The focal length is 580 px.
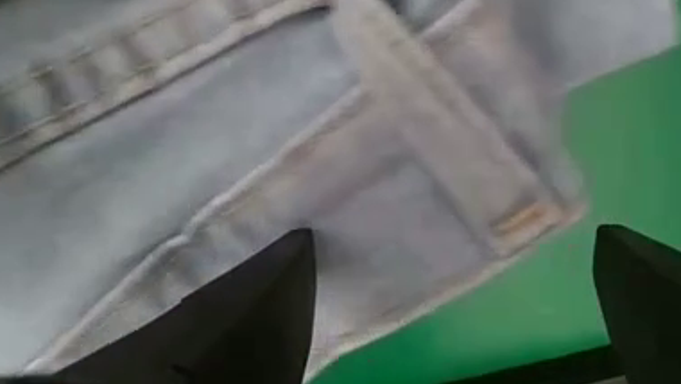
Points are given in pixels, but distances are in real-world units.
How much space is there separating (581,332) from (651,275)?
162 millimetres

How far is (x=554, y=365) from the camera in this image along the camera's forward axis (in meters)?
0.231

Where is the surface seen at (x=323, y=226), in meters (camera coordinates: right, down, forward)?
(-0.004, 0.008, 0.136)

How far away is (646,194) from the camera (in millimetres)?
202

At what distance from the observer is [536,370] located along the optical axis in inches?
9.13

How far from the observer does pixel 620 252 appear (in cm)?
9.0

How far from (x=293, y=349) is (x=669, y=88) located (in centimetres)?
16.0

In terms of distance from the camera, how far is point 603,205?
0.202 metres

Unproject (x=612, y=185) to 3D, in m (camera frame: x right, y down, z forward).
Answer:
(0.097, -0.002, 0.199)

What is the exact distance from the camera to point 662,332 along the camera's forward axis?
0.079 metres

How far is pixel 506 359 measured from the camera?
23.2 centimetres

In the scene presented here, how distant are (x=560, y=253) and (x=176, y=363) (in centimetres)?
17.8

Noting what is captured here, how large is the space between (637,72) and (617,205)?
0.050 meters

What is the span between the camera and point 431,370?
9.14 inches

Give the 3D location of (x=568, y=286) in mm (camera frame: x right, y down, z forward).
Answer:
(88, 36, 217)

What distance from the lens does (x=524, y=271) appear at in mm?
214

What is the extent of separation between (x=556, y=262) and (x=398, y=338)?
0.066 m
